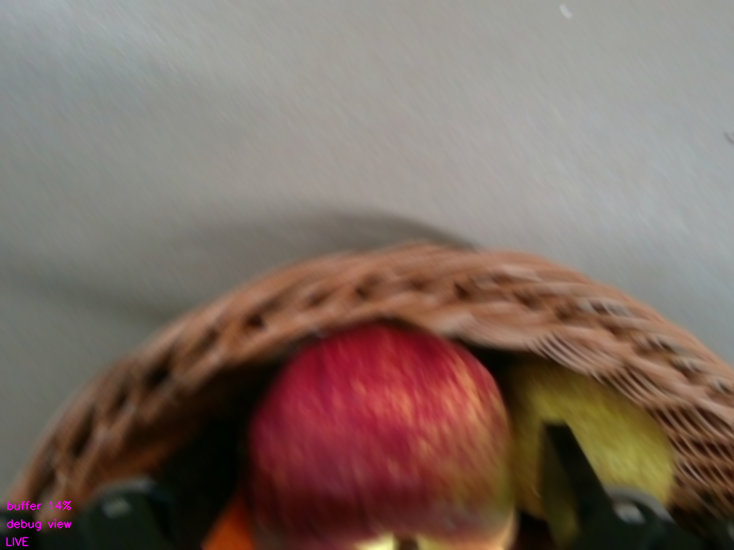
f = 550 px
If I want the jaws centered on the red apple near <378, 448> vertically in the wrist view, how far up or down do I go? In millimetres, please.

Up by 22 mm.

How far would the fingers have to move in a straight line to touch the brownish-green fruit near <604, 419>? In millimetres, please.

67 mm.

